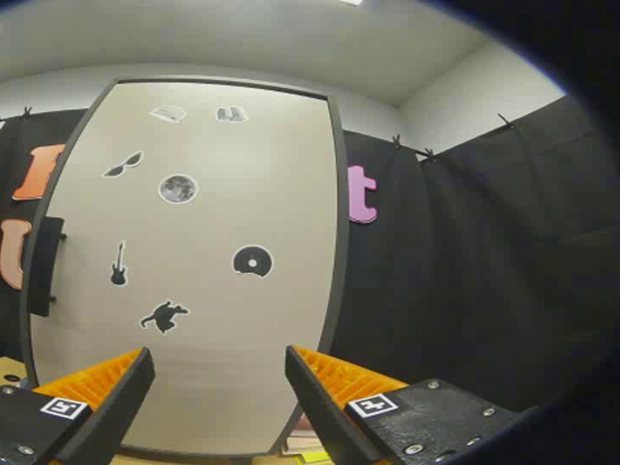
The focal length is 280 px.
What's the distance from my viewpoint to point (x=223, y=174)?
33.2 centimetres.
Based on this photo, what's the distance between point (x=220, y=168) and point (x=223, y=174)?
1.1 centimetres.
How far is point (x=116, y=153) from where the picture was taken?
28.5 centimetres.
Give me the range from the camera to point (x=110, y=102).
30.9 centimetres.
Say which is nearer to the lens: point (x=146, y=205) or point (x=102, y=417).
Point (x=102, y=417).
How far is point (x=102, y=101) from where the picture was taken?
30.4 centimetres.
